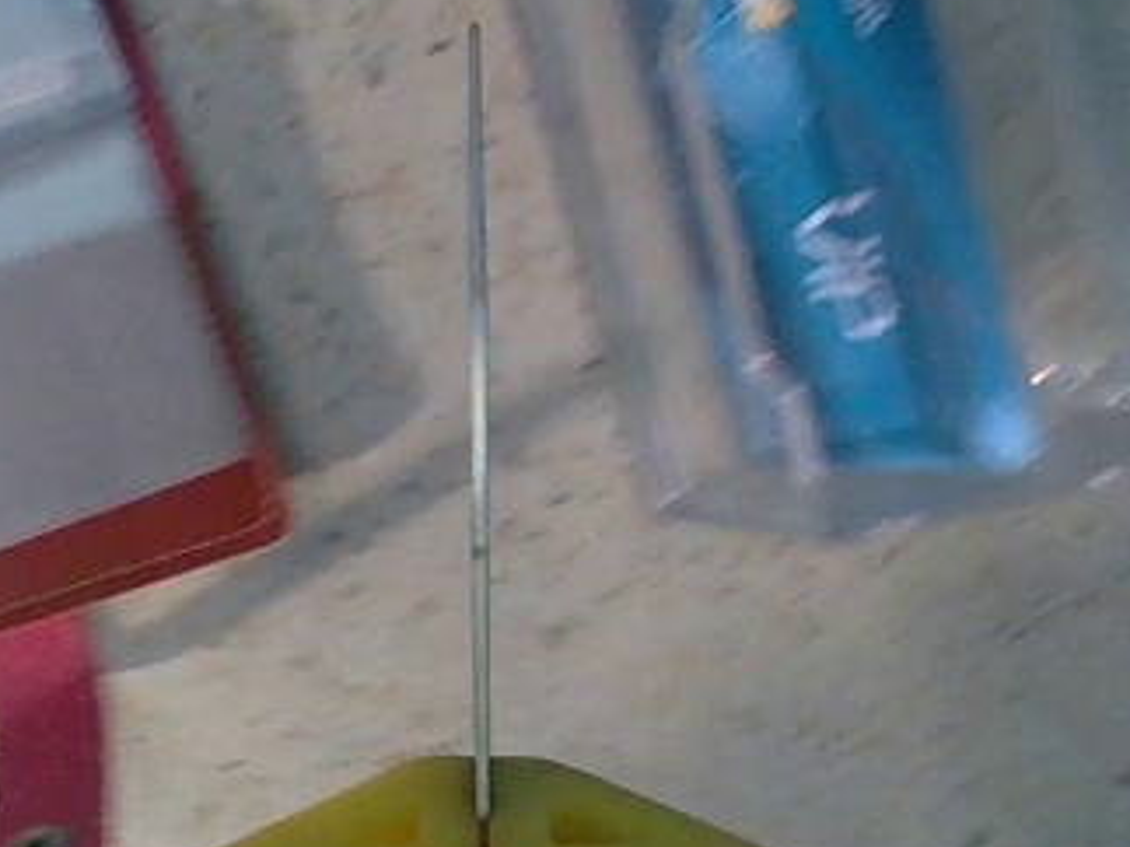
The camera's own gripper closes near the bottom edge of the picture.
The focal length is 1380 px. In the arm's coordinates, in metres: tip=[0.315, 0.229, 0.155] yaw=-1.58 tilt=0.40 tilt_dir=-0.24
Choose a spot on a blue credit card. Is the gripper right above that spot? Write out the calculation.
Blue credit card: at (816, 47)
Where the gripper would land: (402, 465)
Offset right in the image ≈ 0.057 m
Offset up in the image ≈ 0.066 m
Image right, in the arm's axes = (cos(yaw), sin(yaw)) = (cos(-1.58), sin(-1.58)) = (-0.009, -1.000)
Image up, in the arm's axes = (-sin(yaw), cos(yaw)) = (1.000, -0.009)
Move = offset right · image right + offset up · image up = 0.057 · (-0.009, -1.000) + 0.066 · (1.000, -0.009) = (0.065, -0.058) m
Goal = tip + move = (0.315, 0.229) + (0.065, -0.058) = (0.380, 0.171) m
Length of the move = √(0.065² + (-0.058)²) = 0.087 m
Lined up (within 0.02 m)? 0.087 ≥ 0.02, so no
